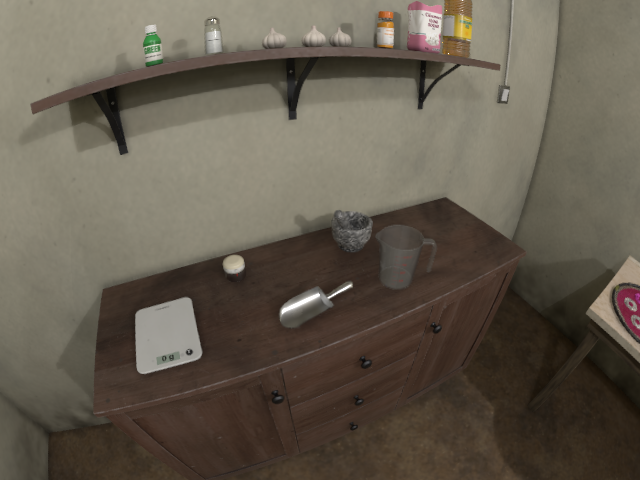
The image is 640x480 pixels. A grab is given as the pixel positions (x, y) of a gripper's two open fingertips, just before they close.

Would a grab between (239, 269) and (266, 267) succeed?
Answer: No

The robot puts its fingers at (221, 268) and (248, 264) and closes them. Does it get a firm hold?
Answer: Yes

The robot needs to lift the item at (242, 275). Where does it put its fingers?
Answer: [[221, 271], [248, 265]]

